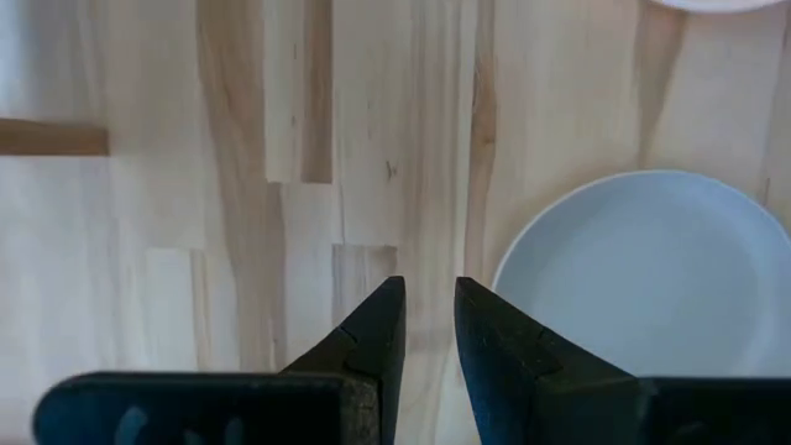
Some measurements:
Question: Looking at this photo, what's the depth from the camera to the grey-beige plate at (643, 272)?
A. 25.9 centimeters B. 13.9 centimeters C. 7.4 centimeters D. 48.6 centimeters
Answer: A

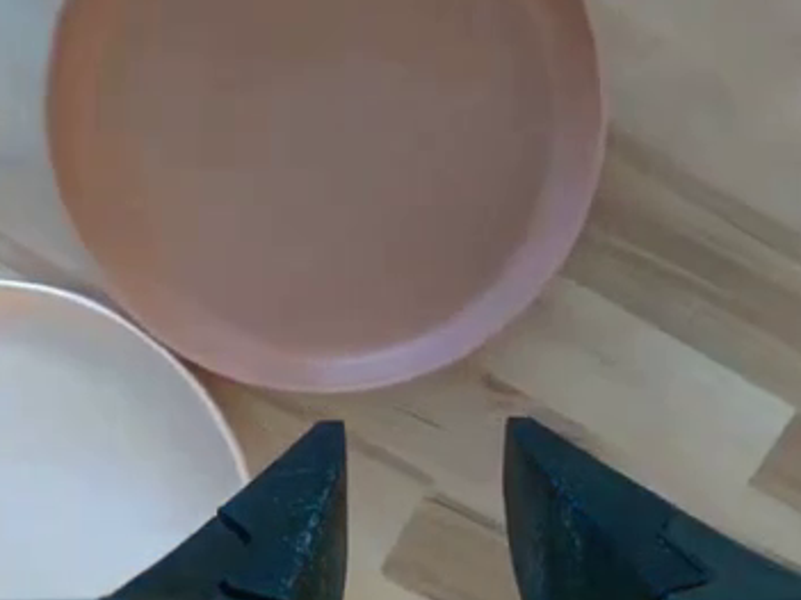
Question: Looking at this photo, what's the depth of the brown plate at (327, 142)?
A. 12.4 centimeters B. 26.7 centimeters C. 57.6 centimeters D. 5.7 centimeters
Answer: B

